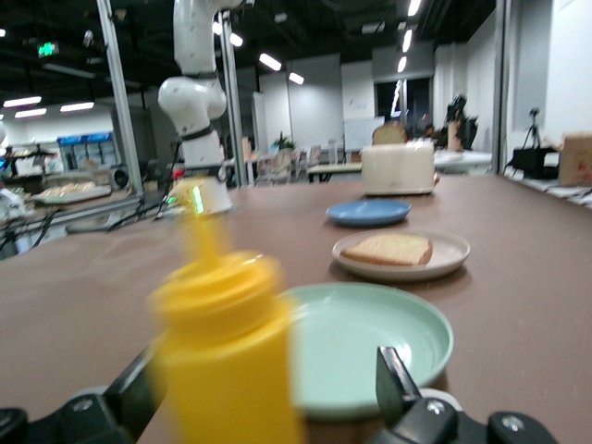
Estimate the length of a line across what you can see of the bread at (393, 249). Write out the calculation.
Real size ≈ 13.4 cm
Endpoints: (342, 249), (432, 249)
Size in the image = 432 − 342 = 90 px
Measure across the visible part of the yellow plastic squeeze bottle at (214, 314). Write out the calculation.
Real size ≈ 3.8 cm
Endpoints: (157, 320), (291, 307)
Size in the image = √((291 − 157)² + (320 − 307)²) = 135 px
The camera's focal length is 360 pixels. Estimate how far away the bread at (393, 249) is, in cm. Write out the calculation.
Depth = focal length × real size ÷ size in the image = 360 × 13.4 ÷ 90 = 53.6 cm
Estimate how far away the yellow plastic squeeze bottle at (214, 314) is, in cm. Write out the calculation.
Depth = focal length × real size ÷ size in the image = 360 × 3.8 ÷ 135 = 10.1 cm
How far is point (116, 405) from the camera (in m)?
0.113
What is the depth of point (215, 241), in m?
0.105
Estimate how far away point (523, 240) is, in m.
0.602
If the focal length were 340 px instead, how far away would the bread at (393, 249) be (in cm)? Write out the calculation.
Depth = focal length × real size ÷ size in the image = 340 × 13.4 ÷ 90 = 50.6 cm
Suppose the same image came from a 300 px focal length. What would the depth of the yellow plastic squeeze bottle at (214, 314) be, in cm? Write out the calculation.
Depth = focal length × real size ÷ size in the image = 300 × 3.8 ÷ 135 = 8.4 cm
